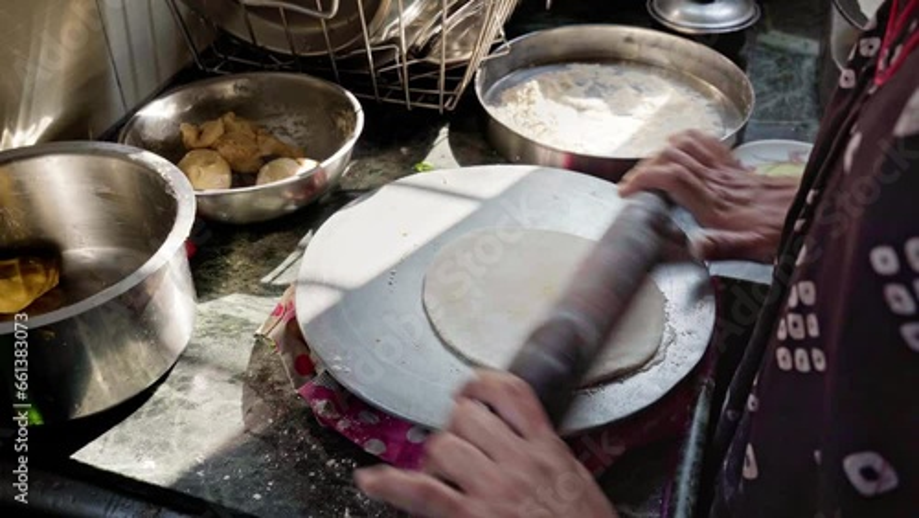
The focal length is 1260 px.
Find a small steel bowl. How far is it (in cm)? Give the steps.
Pixel: (274, 112)
Edge pixels: (124, 129), (357, 138)
Apparent size = √((357 - 124)² + (138 - 129)²) = 233 px
Real size ≈ 20.6 cm
Distance = focal length · real size / apparent size = 1260 · 20.6 / 233 = 111.4 cm
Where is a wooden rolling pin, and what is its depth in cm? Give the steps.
Pixel: (594, 304)
Edge pixels: (537, 395), (662, 195)
Apparent size = √((662 - 537)² + (395 - 195)²) = 236 px
Real size ≈ 14.5 cm
Distance = focal length · real size / apparent size = 1260 · 14.5 / 236 = 77.4 cm
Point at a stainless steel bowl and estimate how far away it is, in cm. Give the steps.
Pixel: (609, 52)
Edge pixels: (480, 96), (741, 70)
Apparent size = √((741 - 480)² + (96 - 70)²) = 262 px
Real size ≈ 25.6 cm
Distance = focal length · real size / apparent size = 1260 · 25.6 / 262 = 123.1 cm
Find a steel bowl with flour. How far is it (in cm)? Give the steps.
Pixel: (605, 96)
Edge pixels: (480, 100), (752, 89)
Apparent size = √((752 - 480)² + (100 - 89)²) = 272 px
Real size ≈ 26.0 cm
Distance = focal length · real size / apparent size = 1260 · 26.0 / 272 = 120.4 cm
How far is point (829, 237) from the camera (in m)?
0.67
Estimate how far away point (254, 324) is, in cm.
95.1
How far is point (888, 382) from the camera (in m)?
0.64
